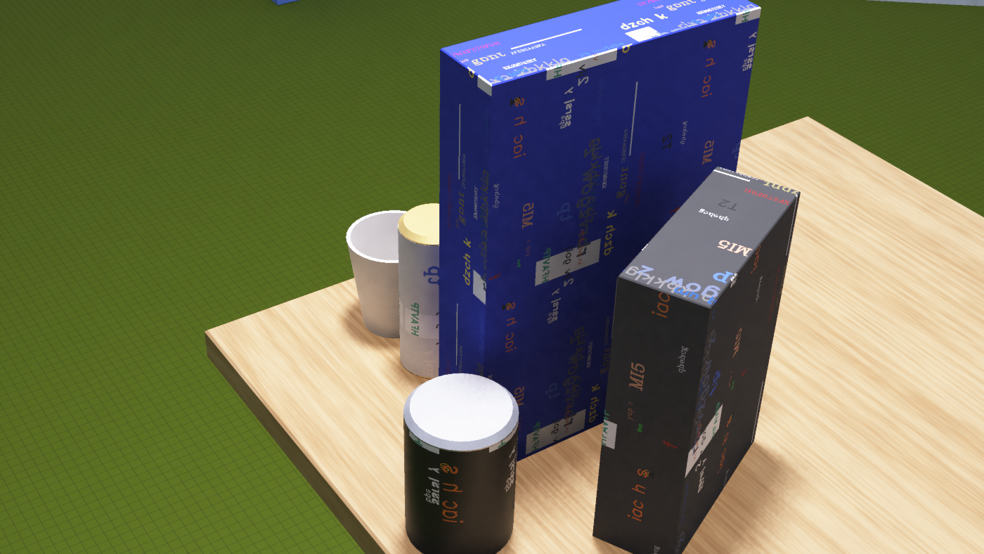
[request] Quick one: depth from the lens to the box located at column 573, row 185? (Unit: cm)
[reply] Estimated at 86.6 cm.
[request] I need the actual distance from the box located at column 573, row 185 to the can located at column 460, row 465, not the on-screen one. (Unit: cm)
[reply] approx 19.2 cm
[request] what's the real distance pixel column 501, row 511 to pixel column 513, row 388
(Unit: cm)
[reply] The distance is about 9.3 cm.
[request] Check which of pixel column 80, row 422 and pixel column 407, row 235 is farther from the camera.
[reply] pixel column 80, row 422
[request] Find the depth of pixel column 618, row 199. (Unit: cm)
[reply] I'd estimate 89.8 cm.
